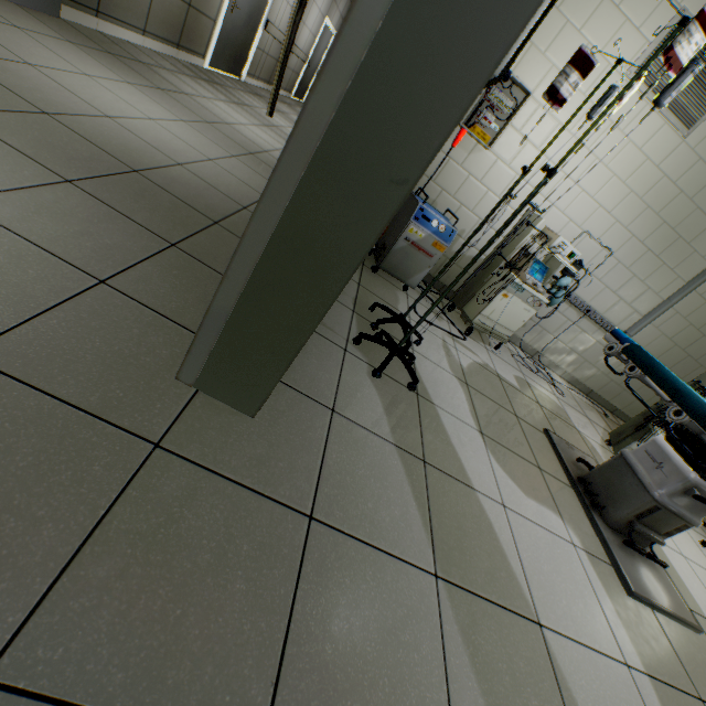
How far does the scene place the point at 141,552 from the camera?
2.61 feet

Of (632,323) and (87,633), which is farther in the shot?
(632,323)

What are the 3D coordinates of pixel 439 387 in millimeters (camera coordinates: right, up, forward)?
(561, -225, 2285)

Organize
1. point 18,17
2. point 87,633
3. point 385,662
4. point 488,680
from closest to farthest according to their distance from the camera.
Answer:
point 87,633
point 385,662
point 488,680
point 18,17

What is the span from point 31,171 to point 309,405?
1547 millimetres

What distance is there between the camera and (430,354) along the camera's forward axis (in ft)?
8.53

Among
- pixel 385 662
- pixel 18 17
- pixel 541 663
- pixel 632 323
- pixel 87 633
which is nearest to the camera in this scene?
pixel 87 633

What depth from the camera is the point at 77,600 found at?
0.68 m

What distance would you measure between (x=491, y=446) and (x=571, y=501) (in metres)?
0.66

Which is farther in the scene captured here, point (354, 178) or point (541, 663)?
point (541, 663)

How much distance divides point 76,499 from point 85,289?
2.50 ft

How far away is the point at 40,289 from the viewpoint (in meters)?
1.12

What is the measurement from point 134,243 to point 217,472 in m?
1.14

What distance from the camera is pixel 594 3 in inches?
109

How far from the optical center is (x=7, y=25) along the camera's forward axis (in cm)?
244

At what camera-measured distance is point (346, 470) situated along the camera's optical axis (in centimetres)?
132

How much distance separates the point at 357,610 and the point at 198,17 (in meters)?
7.17

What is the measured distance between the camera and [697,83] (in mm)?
2949

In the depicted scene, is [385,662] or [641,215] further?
[641,215]

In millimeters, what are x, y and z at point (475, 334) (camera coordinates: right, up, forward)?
(1289, 191, 3699)

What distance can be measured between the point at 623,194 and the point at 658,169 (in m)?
0.31

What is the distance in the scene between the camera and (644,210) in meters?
3.49

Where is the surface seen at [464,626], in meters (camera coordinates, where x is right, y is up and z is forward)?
(0.36, -0.88, 1.14)
